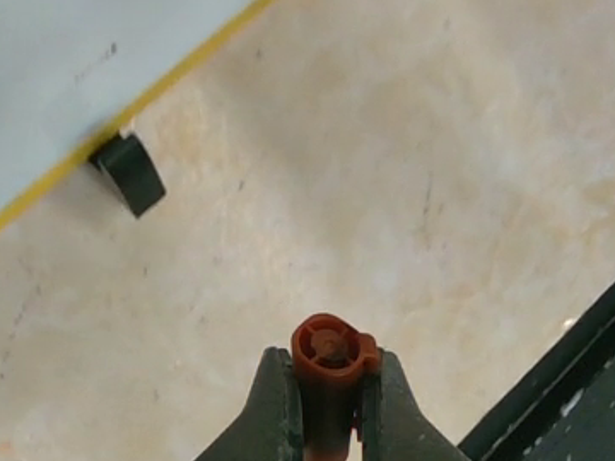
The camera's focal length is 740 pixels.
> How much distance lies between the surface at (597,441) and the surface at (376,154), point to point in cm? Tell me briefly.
Roughly 19.2 cm.
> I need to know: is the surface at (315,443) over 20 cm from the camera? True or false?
false
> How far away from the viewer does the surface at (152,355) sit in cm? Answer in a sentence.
I'd estimate 25.8 cm.
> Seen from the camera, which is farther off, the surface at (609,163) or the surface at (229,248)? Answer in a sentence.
It would be the surface at (609,163).
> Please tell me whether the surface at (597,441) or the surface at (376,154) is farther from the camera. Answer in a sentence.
The farther one is the surface at (597,441).
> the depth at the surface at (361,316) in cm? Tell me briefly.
Somewhere near 29.8 cm.
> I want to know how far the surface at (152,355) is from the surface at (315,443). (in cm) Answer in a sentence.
It comes to 13.9 cm.
